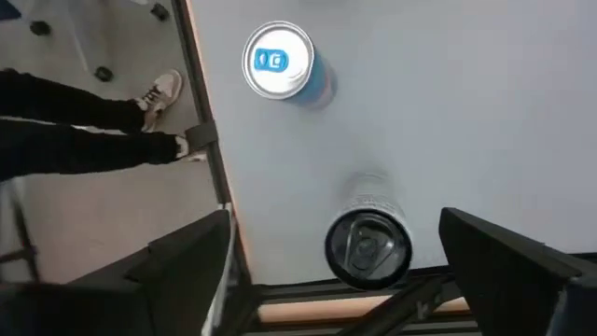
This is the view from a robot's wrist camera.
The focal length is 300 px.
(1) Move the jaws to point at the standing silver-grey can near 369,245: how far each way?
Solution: 3.5 centimetres right, 5.9 centimetres down
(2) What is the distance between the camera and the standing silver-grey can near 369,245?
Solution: ~19.7 centimetres
